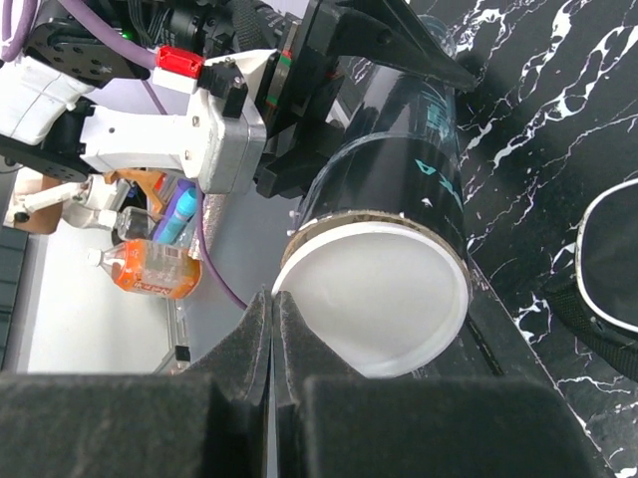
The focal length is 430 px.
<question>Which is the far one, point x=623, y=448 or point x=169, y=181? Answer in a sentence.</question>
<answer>I think point x=169, y=181.</answer>
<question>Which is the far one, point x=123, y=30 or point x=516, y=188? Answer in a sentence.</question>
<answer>I think point x=516, y=188.</answer>
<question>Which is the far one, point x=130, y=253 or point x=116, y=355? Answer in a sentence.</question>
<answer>I think point x=116, y=355.</answer>
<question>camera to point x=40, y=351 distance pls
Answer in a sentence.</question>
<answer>I'd estimate 196.0 cm.</answer>
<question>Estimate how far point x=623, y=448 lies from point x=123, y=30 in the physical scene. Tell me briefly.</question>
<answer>About 41.1 cm.</answer>
